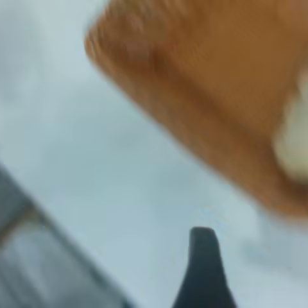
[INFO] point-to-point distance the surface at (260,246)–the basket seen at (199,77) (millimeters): 185
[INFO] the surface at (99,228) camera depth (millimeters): 451
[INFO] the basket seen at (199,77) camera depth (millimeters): 416
